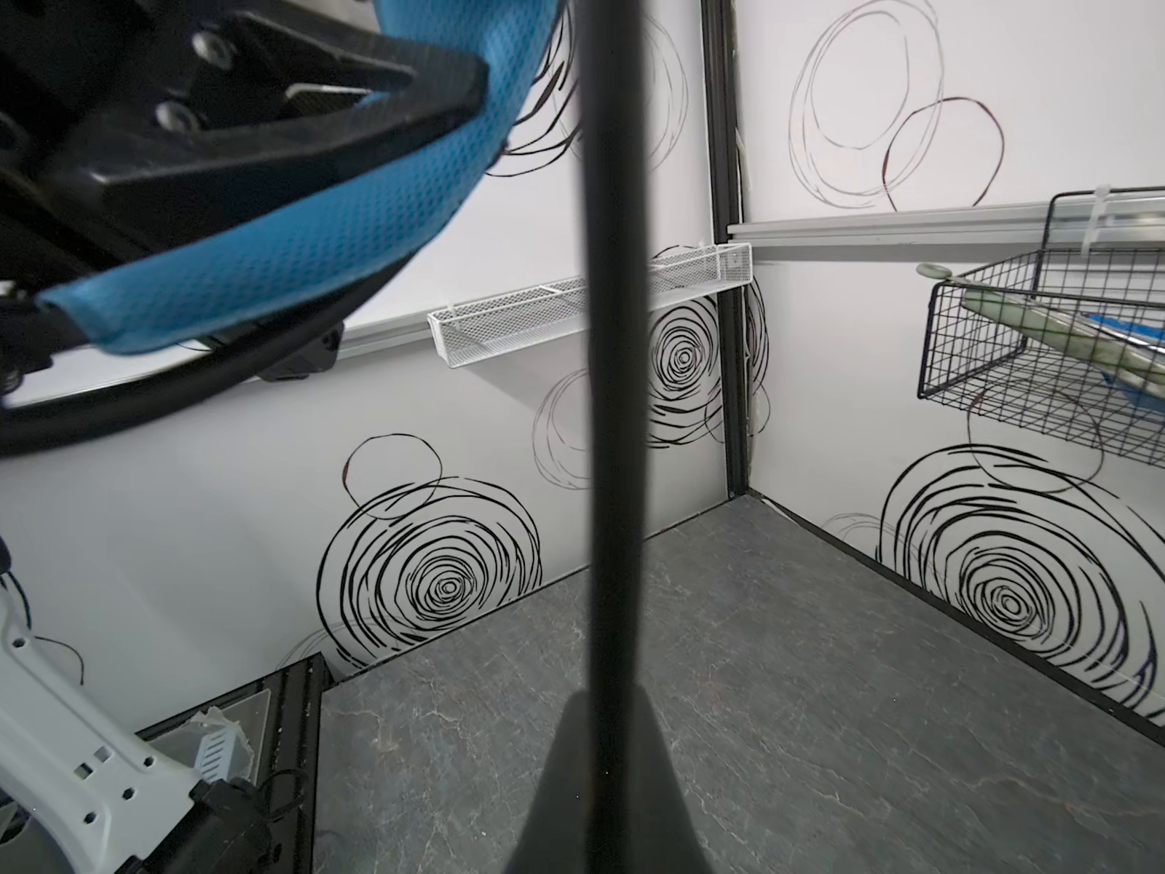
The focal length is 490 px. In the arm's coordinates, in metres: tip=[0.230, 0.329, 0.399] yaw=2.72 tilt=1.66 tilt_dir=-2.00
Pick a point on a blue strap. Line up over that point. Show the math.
Blue strap: at (282, 259)
Where the gripper would land: (598, 714)
Offset right in the image ≈ -0.044 m
Offset up in the image ≈ 0.023 m
Image right, in the arm's axes = (cos(yaw), sin(yaw)) = (cos(2.72), sin(2.72)) = (-0.912, 0.409)
Image up, in the arm's axes = (-sin(yaw), cos(yaw)) = (-0.409, -0.912)
Move = offset right × image right + offset up × image up = -0.044 × (-0.912, 0.409) + 0.023 × (-0.409, -0.912) = (0.031, -0.039) m
New position = tip + move = (0.230, 0.329) + (0.031, -0.039) = (0.261, 0.290) m
Length of the move = √(0.031² + (-0.039)²) = 0.050 m
Lined up to begin with (within 0.02 m)? 0.050 ≥ 0.02, so no
